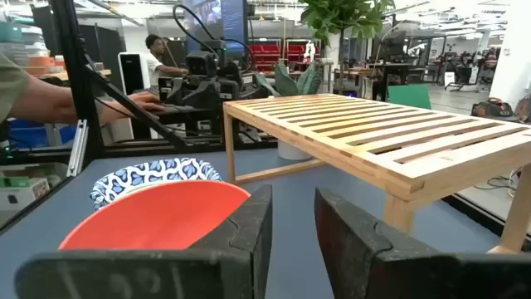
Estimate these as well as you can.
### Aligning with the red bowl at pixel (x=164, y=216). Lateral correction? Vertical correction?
left 0.118 meters, down 0.107 meters

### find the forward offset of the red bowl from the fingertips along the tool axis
0.145 meters

